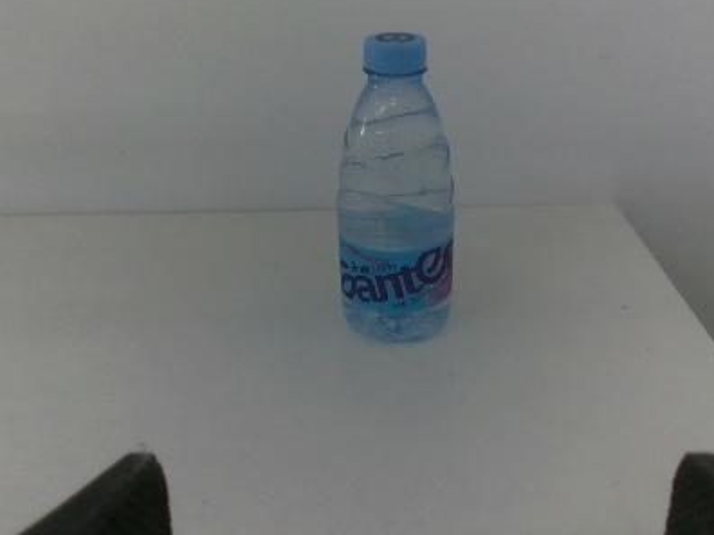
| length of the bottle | 6.5 inches |
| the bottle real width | 2.4 inches |
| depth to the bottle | 16.4 inches |
